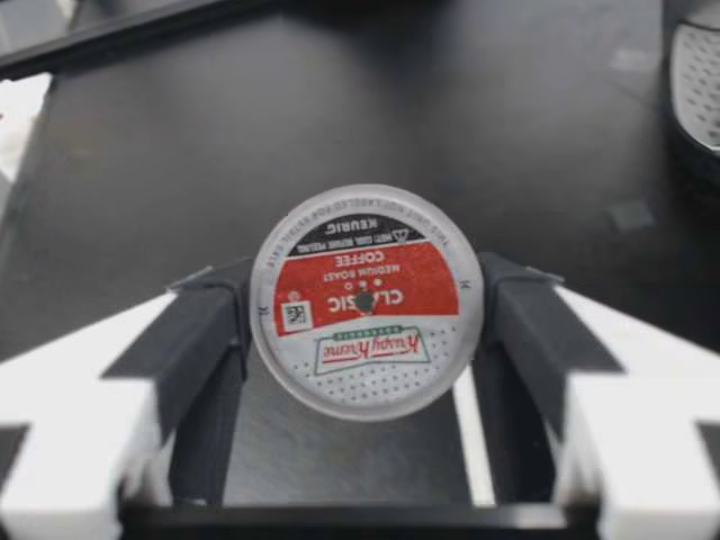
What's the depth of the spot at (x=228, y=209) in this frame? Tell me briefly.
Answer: Maybe 49.1 cm.
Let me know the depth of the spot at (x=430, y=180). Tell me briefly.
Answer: Close to 45.8 cm.
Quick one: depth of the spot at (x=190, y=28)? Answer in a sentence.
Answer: It's about 66.0 cm away.
